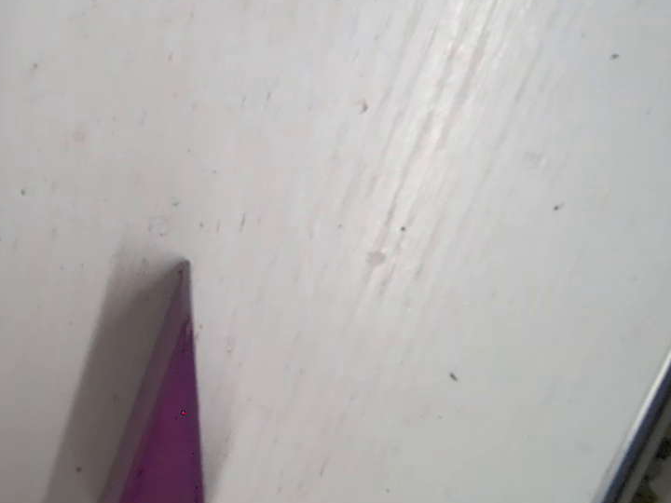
Query: Tell me if the point at (378, 472) is farther away than the point at (367, 96). Return a boolean.
Result: true
Query: I want to know how far the point at (463, 122) is from the point at (603, 273). A rough figure will do.
Result: Just about 41 mm.
Query: For this photo, is the point at (596, 481) or the point at (596, 137) closer to the camera?
Result: The point at (596, 137), by the look of it.
